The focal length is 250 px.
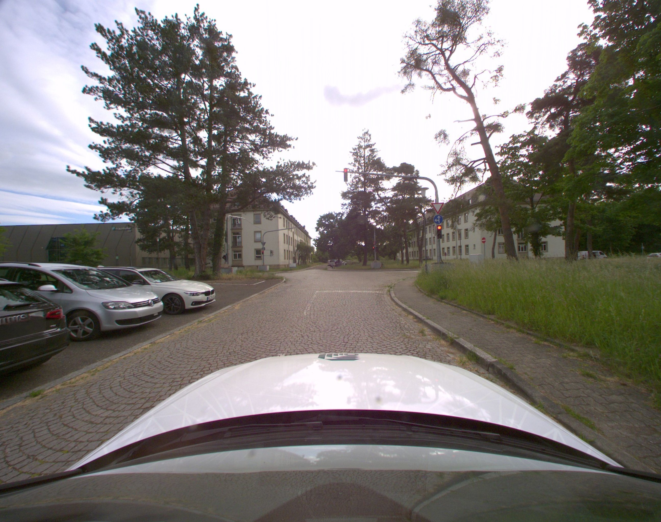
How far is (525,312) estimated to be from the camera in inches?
194

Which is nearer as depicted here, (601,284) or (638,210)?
(601,284)

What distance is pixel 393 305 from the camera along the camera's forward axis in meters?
8.54

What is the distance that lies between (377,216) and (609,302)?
126 ft

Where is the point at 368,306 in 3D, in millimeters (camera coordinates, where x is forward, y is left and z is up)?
(8282, -1103, -1564)

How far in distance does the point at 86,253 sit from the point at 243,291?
38035 millimetres

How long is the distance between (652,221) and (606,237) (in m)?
69.9

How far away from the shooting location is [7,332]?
313 cm

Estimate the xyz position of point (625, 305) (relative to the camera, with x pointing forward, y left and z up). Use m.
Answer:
(3.77, -4.44, -0.69)

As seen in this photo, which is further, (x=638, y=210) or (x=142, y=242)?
(x=142, y=242)

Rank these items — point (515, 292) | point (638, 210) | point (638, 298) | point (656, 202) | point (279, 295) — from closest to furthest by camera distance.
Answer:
1. point (638, 298)
2. point (515, 292)
3. point (279, 295)
4. point (656, 202)
5. point (638, 210)

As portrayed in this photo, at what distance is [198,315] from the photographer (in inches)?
307

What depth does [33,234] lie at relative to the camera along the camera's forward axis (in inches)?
1916

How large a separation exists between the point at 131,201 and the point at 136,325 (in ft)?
53.3

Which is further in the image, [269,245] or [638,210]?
[269,245]

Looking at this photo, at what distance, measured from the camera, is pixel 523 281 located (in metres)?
5.52

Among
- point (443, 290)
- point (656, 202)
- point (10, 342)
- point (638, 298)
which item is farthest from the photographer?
point (656, 202)

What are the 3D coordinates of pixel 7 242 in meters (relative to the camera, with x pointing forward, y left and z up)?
(28.26, 37.45, 1.90)

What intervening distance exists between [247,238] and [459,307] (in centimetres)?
4699

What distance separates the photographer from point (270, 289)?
1500 centimetres

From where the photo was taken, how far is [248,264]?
48.8 metres

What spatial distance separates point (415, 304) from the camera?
7.81 metres

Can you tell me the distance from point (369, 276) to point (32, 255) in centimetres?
6823
